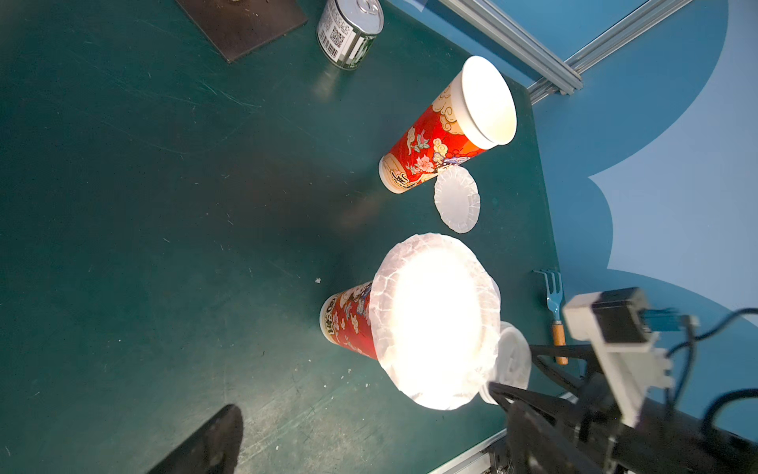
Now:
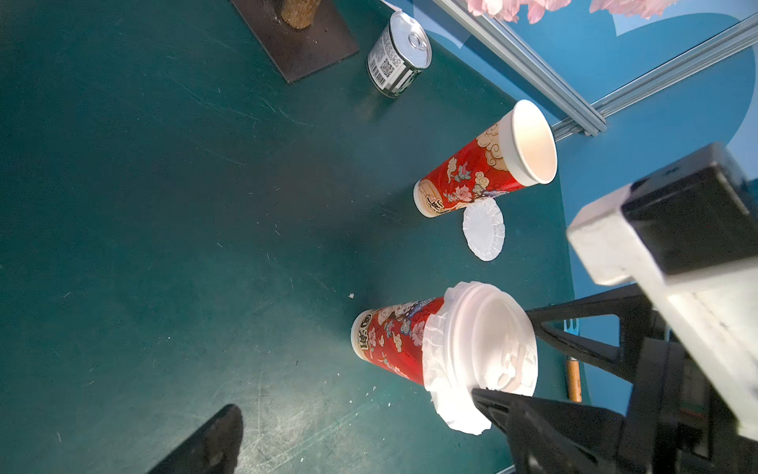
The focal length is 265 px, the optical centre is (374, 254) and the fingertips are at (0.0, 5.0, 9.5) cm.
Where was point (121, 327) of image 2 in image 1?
[64, 334]
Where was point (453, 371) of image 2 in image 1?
[398, 346]
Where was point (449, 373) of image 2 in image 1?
[394, 348]
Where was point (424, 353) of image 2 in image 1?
[372, 332]
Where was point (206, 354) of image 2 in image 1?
[163, 353]
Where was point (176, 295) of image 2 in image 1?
[122, 296]
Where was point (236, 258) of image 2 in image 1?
[187, 253]
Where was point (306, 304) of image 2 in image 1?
[269, 293]
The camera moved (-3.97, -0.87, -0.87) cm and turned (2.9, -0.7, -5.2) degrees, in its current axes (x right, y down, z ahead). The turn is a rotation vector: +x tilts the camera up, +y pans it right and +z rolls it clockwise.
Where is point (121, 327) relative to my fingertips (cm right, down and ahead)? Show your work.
Match in image 1: (64, 334)
Lens distortion: small
Without the rotation = (64, 334) rotated by (-2.9, 0.7, 5.2) degrees = (61, 319)
Shift in x = 61 - 121 = -60 px
Pixels from centre = 61 - 374 = -313 px
Depth = (focal length × move right - pixels from centre × move ahead) / shift = (265 × (-3.97) - (-313) × (-0.87)) / (-60) = (-1052.05 - 272.31) / (-60) = -1324.36 / (-60) = 22.1 cm
Right of the camera ≈ -21.1 cm
Down from the camera ≈ 5.6 cm
Offset = (right, down, depth) - fingertips = (-21.1, 5.6, 22.1) - (0.0, 5.0, 9.5) = (-21.1, 0.6, 12.6) cm
Between the fingers? no
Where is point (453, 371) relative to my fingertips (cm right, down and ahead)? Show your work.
Match in image 1: (398, 346)
Lens distortion: small
Without the rotation = (398, 346) rotated by (-2.9, 0.7, 5.2) degrees = (393, 363)
Shift in x = 393 - 453 = -60 px
Pixels from centre = 393 - 374 = 19 px
Depth = (focal length × move right - pixels from centre × move ahead) / shift = (265 × (-3.97) - 19 × (-0.87)) / (-60) = (-1052.05 - (-16.53)) / (-60) = -1035.52 / (-60) = 17.3 cm
Right of the camera ≈ 5.1 cm
Down from the camera ≈ 7.1 cm
Offset = (right, down, depth) - fingertips = (5.1, 7.1, 17.3) - (0.0, 5.0, 9.5) = (5.1, 2.1, 7.8) cm
Between the fingers? no
